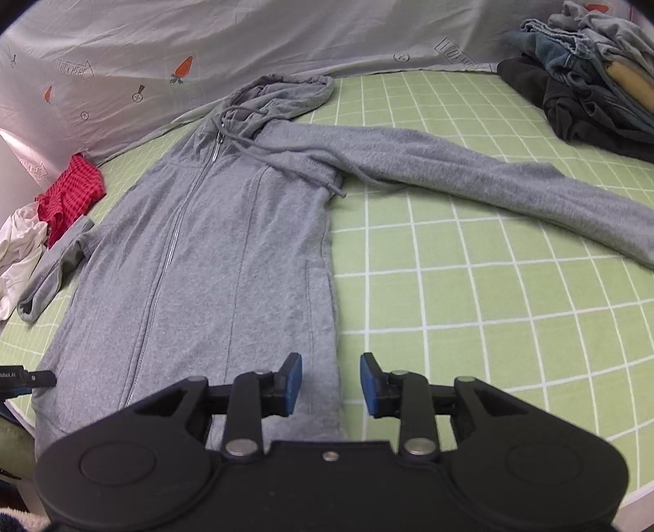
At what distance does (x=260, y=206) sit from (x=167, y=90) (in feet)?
1.71

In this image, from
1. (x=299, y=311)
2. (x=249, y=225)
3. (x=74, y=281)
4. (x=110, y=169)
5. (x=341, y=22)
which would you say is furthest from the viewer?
(x=110, y=169)

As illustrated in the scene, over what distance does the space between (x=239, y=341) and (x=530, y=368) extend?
7.82 inches

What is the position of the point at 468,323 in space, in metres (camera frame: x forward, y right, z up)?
(0.185, 0.088, -0.026)

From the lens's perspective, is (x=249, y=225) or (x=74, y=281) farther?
(x=74, y=281)

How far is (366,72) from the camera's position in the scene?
0.48 meters

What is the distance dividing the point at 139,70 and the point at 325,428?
29.42 inches

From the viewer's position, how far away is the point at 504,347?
6.67 inches

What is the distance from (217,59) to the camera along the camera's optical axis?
469 mm

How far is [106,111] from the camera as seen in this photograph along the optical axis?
505 millimetres

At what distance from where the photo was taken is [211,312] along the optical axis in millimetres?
231

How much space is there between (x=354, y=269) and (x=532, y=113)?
36.4cm

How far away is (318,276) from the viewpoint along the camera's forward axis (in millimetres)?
225

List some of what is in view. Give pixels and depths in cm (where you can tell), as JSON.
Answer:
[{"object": "green grid sheet", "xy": [469, 310], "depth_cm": 19.0}, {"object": "pale printed cloth", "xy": [122, 53]}, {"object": "hoodie", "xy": [213, 254], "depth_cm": 26.6}]

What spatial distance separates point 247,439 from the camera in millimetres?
58

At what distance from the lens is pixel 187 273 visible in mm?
261

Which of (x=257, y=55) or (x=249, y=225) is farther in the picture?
(x=257, y=55)

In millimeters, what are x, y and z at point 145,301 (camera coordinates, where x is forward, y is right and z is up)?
(257, -185, -18)
